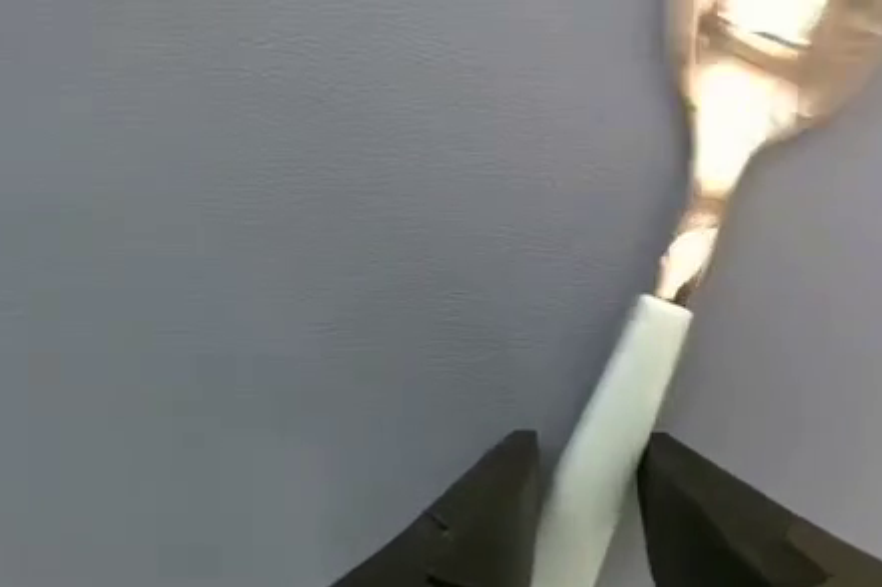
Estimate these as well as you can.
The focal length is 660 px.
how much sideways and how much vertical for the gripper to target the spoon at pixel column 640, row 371 Jog 0.4 centimeters to the right and 2.1 centimeters up.
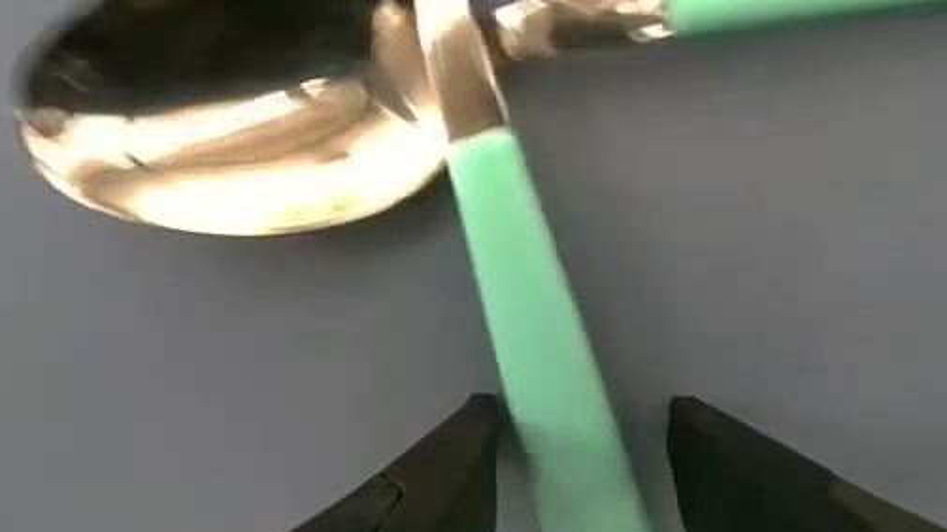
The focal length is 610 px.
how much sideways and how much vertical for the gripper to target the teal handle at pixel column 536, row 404 Jog 0.9 centimeters to the left and 1.0 centimeters up.
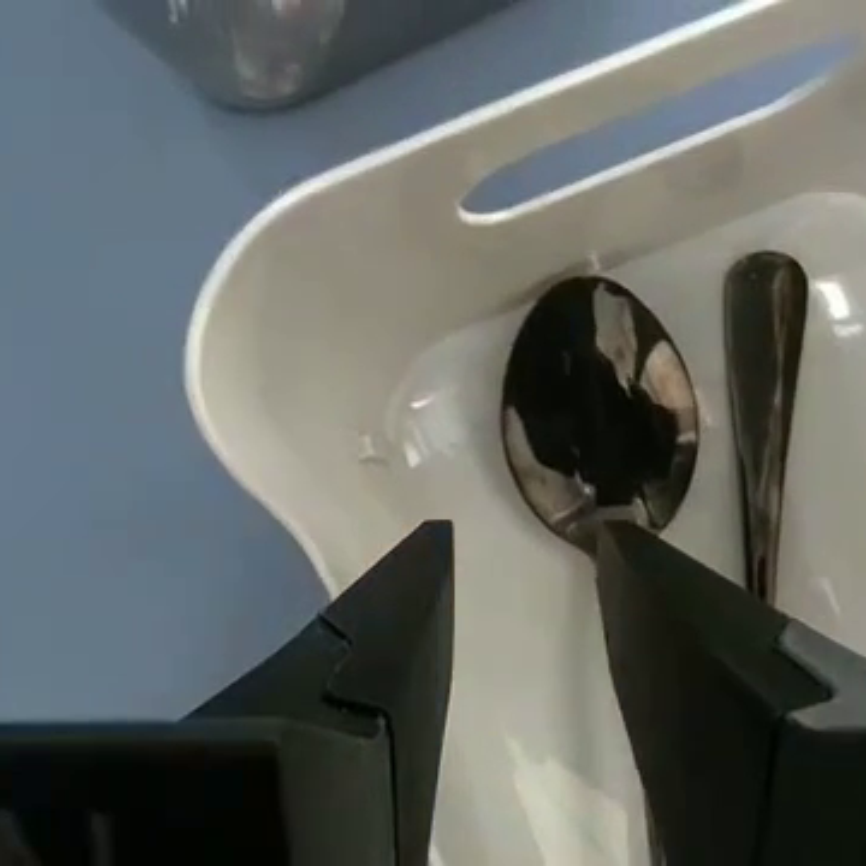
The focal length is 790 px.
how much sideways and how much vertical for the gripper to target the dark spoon Jog 1.5 centimeters to the right and 0.2 centimeters up.
